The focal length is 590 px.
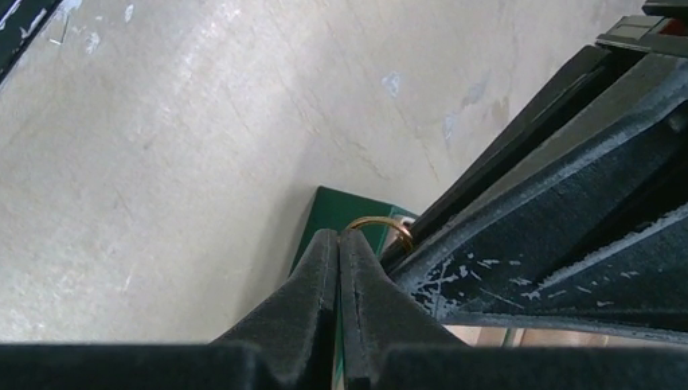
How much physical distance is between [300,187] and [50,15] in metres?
0.15

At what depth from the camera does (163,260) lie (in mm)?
281

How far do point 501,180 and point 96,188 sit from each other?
0.617 feet

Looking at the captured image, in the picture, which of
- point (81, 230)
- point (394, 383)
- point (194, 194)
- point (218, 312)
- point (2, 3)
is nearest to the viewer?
point (394, 383)

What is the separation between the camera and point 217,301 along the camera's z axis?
1.008 ft

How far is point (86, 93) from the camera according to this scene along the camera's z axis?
0.24m

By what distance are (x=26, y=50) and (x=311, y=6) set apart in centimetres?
14.7

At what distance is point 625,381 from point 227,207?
0.914 feet

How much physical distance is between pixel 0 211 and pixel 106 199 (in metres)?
0.04

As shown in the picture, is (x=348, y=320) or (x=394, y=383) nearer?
(x=394, y=383)

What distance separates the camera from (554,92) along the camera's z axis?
14.4 cm

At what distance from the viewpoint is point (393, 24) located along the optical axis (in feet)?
1.18

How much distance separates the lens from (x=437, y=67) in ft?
1.31

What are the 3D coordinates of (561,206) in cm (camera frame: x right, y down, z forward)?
(4.8, 0.2, 12.8)

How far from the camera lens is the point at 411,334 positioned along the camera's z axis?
82mm

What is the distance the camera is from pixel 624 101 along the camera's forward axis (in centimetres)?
11.2

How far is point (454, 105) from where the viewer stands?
16.49 inches

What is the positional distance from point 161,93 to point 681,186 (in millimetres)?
216

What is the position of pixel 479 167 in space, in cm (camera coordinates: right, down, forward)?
(3.4, -0.7, 14.5)

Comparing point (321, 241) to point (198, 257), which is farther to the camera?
point (198, 257)

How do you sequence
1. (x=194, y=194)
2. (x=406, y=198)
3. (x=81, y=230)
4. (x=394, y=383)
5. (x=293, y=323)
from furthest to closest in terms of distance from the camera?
(x=406, y=198) > (x=194, y=194) > (x=81, y=230) > (x=293, y=323) > (x=394, y=383)

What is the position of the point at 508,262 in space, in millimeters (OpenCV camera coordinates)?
(38, 16, 135)

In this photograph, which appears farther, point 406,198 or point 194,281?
point 406,198
